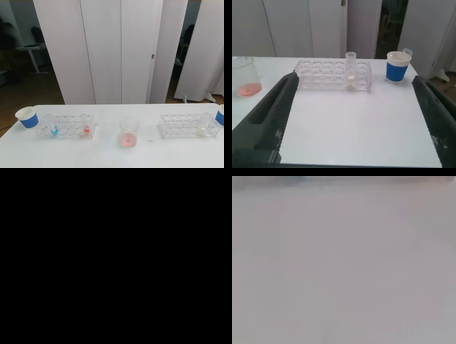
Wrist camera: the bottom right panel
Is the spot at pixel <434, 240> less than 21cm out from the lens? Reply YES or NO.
NO.
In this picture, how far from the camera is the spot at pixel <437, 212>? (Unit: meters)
0.386m.
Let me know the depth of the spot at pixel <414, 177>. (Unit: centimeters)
42.8cm.
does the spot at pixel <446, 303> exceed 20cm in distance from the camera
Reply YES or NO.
YES.
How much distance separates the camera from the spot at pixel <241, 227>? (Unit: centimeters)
35.4cm.
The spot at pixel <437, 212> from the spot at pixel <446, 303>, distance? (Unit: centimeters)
11.7cm.
